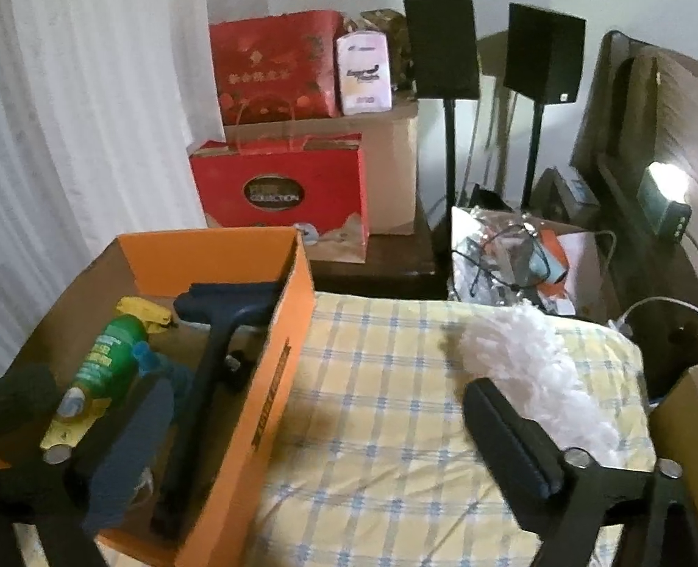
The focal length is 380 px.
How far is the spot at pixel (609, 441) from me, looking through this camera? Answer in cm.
19.7
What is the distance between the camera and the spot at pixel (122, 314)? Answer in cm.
34.9
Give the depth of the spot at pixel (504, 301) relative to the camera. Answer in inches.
23.6
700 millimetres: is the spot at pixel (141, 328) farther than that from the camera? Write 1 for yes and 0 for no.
0
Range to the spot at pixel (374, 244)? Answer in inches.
31.1
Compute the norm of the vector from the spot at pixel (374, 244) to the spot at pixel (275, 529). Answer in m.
0.628
